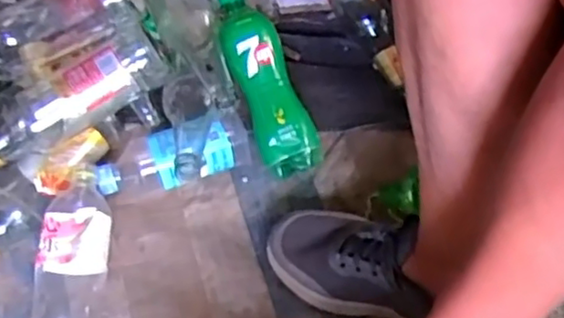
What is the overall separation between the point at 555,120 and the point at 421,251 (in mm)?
248

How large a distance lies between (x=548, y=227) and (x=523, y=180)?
3.0 cm

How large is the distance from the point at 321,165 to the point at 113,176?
0.234 meters

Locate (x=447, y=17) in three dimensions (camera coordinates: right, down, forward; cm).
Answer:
(10.1, -8.6, 40.1)

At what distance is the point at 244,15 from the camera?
743 millimetres

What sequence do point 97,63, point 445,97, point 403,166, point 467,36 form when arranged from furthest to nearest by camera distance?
point 403,166, point 97,63, point 445,97, point 467,36

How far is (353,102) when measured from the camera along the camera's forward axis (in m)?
0.793

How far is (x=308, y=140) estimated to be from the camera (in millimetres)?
734

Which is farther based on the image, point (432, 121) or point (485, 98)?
point (432, 121)

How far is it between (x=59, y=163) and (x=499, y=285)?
47.7cm

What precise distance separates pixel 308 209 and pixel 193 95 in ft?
0.584

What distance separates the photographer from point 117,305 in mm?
690

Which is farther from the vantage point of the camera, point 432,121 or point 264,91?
point 264,91

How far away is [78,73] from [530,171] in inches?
18.11

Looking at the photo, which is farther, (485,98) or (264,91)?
(264,91)

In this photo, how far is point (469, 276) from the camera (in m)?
0.428

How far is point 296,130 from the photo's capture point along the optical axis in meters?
0.721

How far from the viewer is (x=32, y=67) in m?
0.700

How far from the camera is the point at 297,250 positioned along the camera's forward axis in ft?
2.236

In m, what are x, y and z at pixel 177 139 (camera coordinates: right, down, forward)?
(-0.113, -0.021, 0.719)

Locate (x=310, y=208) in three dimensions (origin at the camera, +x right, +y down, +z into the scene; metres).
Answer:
(0.032, 0.056, 0.736)

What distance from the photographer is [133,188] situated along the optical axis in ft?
2.438

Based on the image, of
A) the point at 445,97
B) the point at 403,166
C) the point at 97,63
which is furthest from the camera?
the point at 403,166
